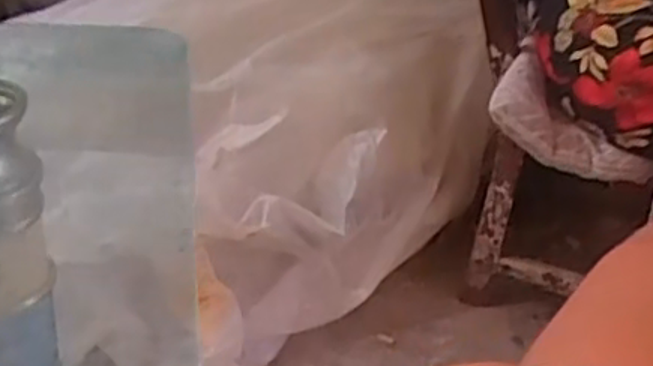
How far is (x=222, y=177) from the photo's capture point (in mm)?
997

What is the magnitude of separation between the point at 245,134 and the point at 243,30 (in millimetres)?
199

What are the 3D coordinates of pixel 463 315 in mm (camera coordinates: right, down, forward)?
(174, 170, 1092)

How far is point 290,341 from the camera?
99.0 cm

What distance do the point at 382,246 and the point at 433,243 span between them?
0.111 m

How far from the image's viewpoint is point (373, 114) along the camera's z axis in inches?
41.16

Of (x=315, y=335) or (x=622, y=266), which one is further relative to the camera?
(x=315, y=335)

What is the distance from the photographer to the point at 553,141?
897 millimetres

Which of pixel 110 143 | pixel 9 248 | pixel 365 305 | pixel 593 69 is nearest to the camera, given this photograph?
pixel 9 248

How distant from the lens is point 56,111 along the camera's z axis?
90.9 cm

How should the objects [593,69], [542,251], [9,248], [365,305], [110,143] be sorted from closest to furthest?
[9,248]
[593,69]
[110,143]
[365,305]
[542,251]

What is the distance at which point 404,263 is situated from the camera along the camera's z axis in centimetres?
109.7

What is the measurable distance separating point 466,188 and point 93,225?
1.645 feet

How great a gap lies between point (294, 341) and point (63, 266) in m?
0.282

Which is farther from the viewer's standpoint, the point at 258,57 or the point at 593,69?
the point at 258,57

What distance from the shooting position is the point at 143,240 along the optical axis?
0.938 meters

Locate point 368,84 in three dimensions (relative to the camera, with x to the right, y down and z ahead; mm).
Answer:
(51, -120, 1059)

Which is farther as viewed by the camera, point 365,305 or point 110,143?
point 365,305

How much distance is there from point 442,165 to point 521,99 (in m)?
0.230

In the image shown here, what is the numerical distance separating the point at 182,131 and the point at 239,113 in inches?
2.76

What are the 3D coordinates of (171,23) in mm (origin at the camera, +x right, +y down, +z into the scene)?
(-198, -204, 1094)

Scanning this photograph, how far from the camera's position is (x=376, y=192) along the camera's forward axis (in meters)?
1.014

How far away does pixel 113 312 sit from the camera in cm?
90.3
